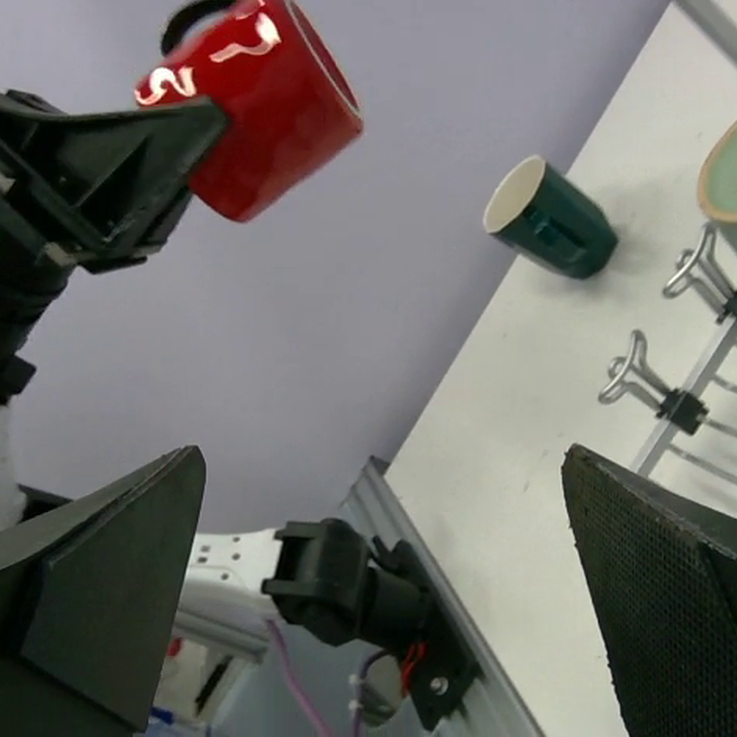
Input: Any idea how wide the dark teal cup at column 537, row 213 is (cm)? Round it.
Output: 7 cm
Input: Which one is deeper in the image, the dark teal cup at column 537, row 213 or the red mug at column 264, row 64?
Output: the dark teal cup
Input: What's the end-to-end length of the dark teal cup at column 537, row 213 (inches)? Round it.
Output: 5 in
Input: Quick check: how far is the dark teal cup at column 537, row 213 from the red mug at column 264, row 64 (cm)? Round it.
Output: 33 cm
